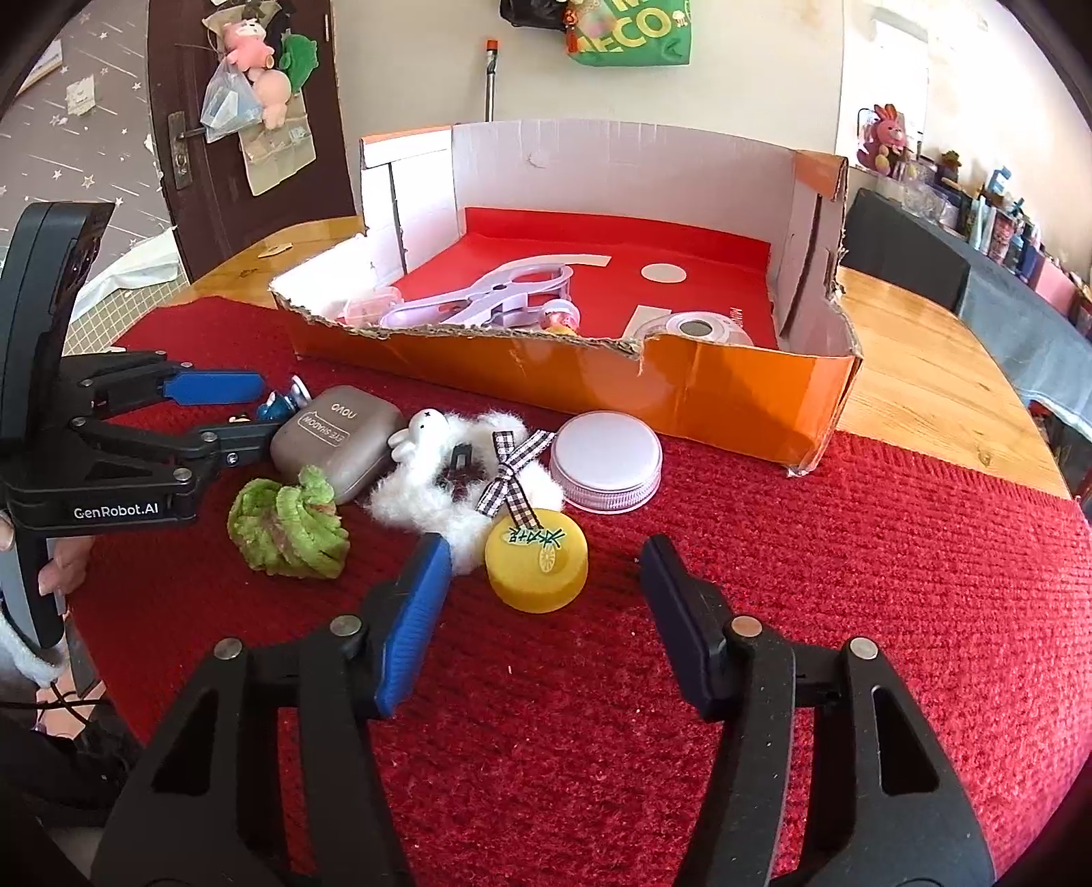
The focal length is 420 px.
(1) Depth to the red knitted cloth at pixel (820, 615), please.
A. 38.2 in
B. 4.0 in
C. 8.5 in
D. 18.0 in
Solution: B
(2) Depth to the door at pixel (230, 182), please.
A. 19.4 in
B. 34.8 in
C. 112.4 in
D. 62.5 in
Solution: B
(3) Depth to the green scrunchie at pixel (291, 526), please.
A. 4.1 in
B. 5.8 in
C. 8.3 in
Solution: A
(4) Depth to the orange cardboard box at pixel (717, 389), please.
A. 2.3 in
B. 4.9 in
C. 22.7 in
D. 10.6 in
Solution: B
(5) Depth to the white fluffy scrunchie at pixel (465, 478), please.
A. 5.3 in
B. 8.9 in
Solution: A
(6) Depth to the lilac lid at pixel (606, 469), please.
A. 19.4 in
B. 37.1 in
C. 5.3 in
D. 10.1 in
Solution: C
